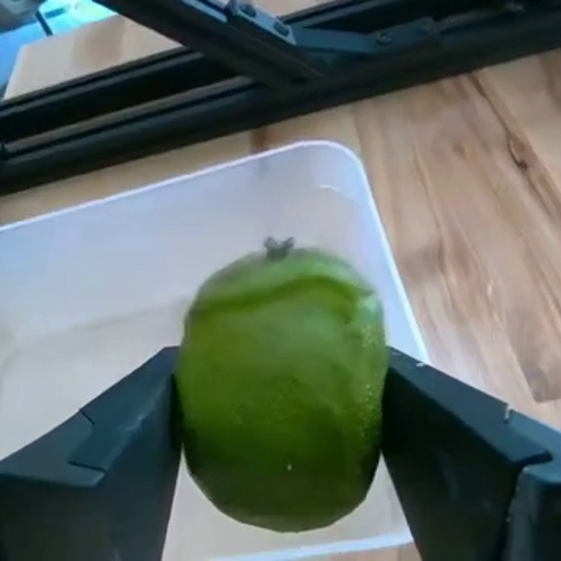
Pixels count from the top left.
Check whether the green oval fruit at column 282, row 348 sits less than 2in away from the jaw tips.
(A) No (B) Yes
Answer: B
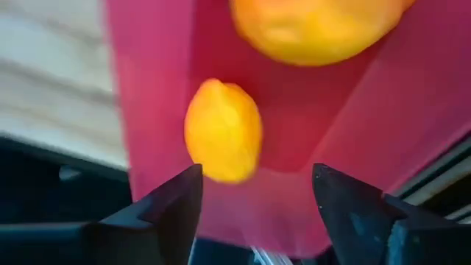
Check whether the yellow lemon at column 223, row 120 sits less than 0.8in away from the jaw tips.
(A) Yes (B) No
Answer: B
